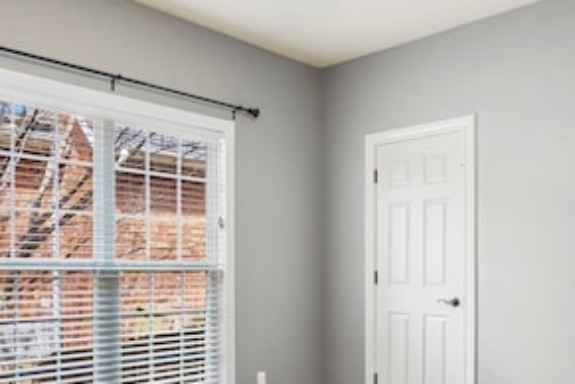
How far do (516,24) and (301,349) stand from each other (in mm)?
2720

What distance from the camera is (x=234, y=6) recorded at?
377 cm

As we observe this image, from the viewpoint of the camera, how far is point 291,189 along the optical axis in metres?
4.50

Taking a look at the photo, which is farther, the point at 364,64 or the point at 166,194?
the point at 364,64

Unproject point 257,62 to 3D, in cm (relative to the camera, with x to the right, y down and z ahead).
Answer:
(-21, -92, 440)

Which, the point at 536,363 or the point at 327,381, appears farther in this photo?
the point at 327,381

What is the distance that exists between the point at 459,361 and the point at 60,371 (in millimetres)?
2477

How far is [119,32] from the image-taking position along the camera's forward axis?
11.9 feet

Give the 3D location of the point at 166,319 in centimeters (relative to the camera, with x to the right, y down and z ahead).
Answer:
(-77, 83, 365)

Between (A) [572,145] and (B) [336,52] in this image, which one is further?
(B) [336,52]

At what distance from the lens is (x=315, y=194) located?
467 centimetres

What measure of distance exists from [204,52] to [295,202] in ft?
4.17

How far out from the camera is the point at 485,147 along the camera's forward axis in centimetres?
376

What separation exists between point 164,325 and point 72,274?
697mm

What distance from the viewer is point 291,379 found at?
428 cm

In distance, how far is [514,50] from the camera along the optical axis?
3689mm

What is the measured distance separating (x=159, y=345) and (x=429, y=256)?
1.93 m

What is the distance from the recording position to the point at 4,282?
2.99 metres

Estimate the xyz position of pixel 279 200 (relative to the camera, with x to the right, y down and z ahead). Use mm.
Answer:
(-54, 87, 4400)

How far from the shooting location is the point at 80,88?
3.39 metres

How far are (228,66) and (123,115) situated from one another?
3.08ft
